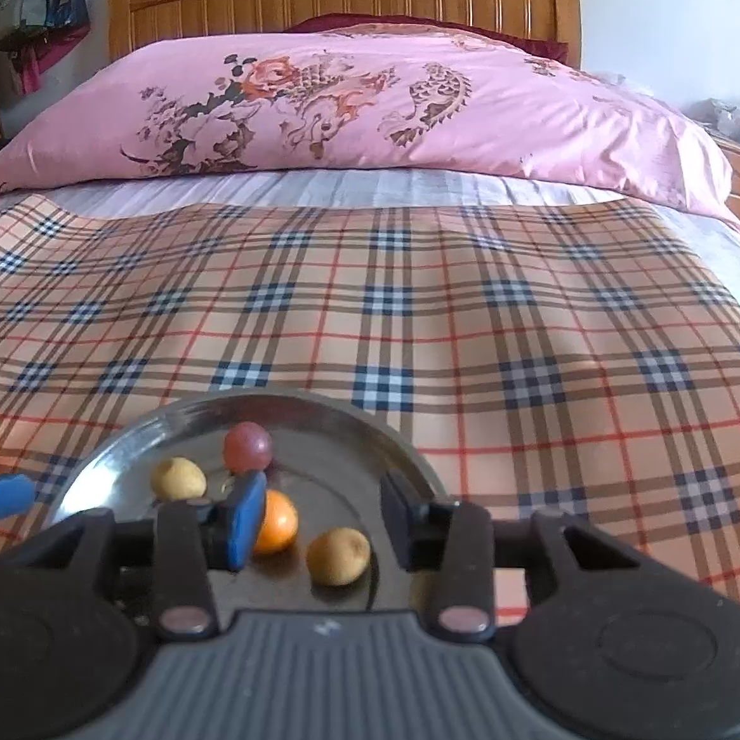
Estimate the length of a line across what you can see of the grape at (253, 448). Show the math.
Real span ≈ 2.7 cm
Opposite edges: (223, 448), (271, 448)
Span in pixels = 271 - 223 = 48 px
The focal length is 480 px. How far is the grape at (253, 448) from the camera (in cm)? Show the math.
Distance = focal length · real span / span in pixels = 480 · 2.7 / 48 = 27.0 cm
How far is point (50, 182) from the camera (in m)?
0.766
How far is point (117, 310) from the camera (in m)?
0.429
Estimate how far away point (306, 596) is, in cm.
21.5
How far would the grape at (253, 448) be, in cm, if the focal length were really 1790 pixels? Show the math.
Distance = focal length · real span / span in pixels = 1790 · 2.7 / 48 = 100.7 cm
